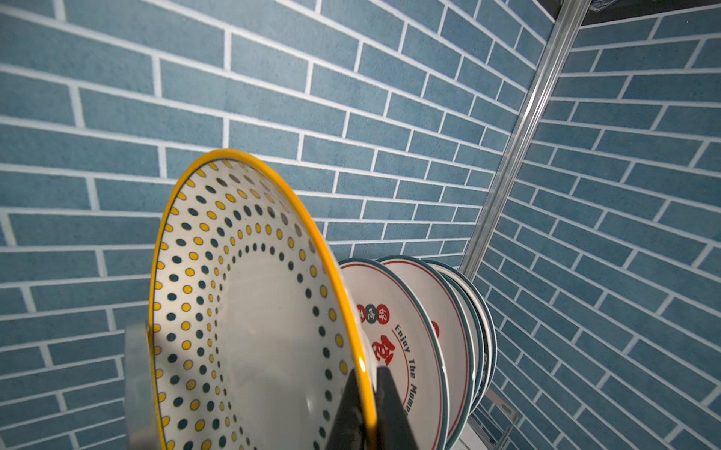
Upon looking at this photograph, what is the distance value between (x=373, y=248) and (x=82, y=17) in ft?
1.48

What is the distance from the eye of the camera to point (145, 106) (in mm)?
268

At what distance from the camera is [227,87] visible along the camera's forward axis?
295 mm

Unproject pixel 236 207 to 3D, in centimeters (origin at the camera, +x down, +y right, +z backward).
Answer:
(-1.5, -8.2, -16.2)

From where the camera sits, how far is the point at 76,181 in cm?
26.4

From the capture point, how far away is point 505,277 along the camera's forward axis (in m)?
0.62

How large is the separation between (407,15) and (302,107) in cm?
19.3

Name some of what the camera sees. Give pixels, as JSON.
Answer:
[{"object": "yellow-edged dotted plate", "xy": [254, 311]}]

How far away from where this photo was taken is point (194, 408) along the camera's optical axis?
0.18 meters

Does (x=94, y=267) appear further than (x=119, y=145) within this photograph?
Yes

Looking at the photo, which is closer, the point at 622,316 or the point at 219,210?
the point at 219,210

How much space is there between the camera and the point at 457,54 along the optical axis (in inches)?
16.62

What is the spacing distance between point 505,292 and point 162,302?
0.67m

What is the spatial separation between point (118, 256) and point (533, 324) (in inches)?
29.45

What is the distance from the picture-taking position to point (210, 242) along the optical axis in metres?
0.18

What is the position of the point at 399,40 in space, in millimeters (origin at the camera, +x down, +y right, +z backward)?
(-261, 52, -367)

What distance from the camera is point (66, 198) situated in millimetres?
265

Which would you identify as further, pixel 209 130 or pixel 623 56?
pixel 623 56
